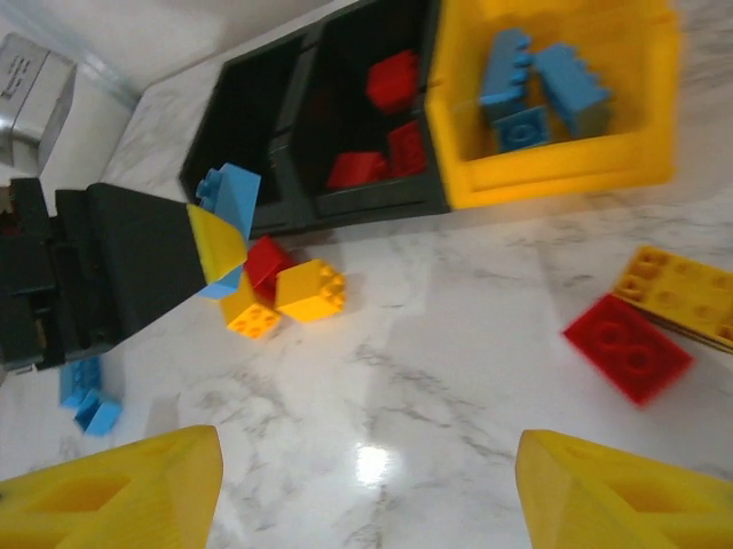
Input: Turning the camera which way, right or left, would succeed in moving the yellow bin near [550, 172] toward the centre of the frame?
Output: right
Input: Suppose the red lego near [629, 344] was the goal and the gripper had been traveling to the left as the camera sees it. Has it stopped short or overshot?
Output: overshot
